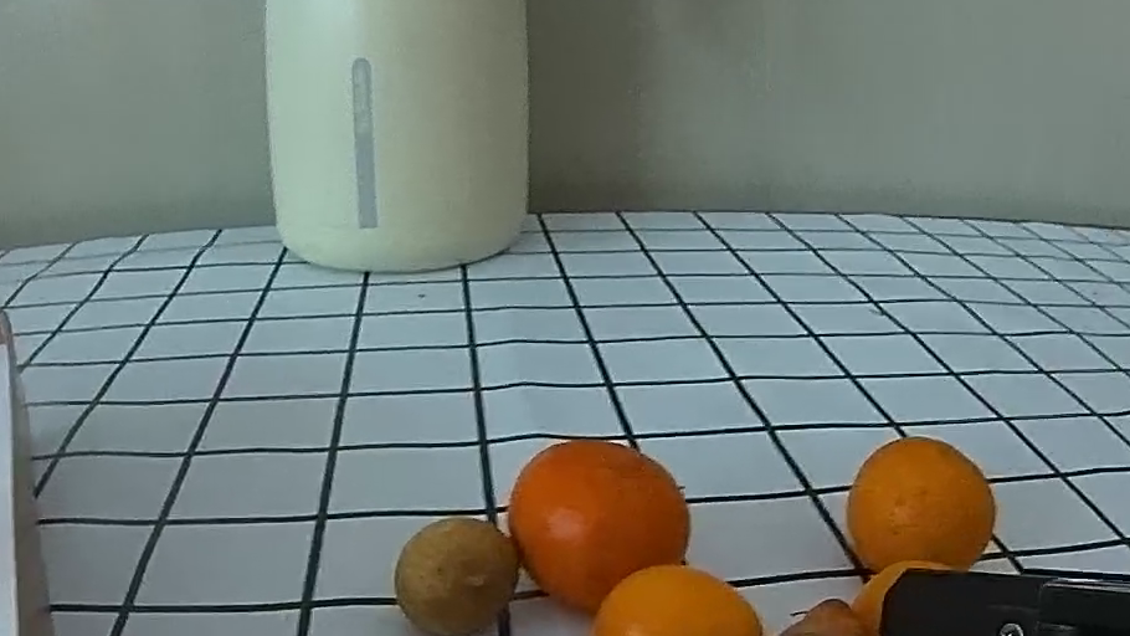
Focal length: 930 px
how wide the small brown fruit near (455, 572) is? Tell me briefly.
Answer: I'd estimate 1.0 inches.
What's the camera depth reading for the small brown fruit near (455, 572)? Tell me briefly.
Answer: I'd estimate 7.9 inches.
